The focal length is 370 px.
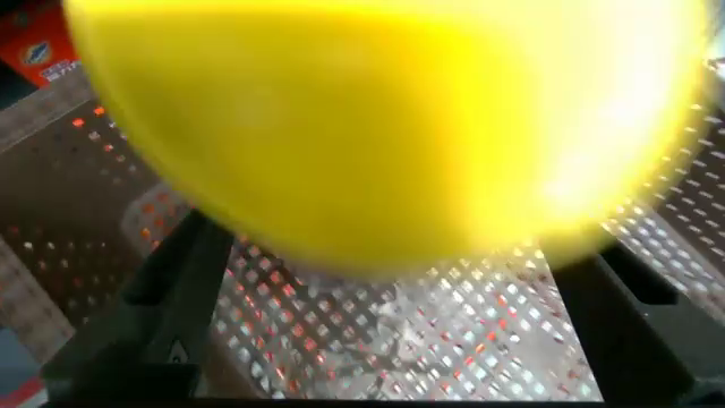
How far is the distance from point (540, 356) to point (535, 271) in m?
0.058

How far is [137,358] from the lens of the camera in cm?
6.4

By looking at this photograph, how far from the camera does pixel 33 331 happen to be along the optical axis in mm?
161

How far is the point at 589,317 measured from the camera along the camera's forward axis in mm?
90

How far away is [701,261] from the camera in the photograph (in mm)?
278

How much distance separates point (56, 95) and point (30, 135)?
0.024 metres

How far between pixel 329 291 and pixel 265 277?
43 millimetres

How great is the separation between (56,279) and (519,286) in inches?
10.93

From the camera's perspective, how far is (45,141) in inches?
7.16

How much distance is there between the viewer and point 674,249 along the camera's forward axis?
28.2 centimetres

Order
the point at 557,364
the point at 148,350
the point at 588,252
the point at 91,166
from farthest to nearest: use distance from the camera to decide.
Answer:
the point at 557,364 > the point at 91,166 > the point at 588,252 > the point at 148,350

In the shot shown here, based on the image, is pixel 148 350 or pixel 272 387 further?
pixel 272 387

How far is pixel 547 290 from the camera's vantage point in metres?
0.270

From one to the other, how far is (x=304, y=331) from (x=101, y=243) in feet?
0.423

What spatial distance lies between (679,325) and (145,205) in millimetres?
252

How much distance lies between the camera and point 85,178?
0.203 m

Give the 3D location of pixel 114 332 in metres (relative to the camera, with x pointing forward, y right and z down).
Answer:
(0.068, -0.045, 0.024)

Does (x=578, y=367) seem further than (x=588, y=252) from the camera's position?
Yes

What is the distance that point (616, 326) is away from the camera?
3.16 inches

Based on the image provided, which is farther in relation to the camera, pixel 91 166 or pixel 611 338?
pixel 91 166

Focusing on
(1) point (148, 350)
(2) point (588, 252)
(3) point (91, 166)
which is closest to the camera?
(1) point (148, 350)

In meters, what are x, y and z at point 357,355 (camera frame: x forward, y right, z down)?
(0.244, -0.001, 0.100)

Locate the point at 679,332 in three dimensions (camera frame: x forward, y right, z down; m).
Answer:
(0.070, 0.061, 0.025)
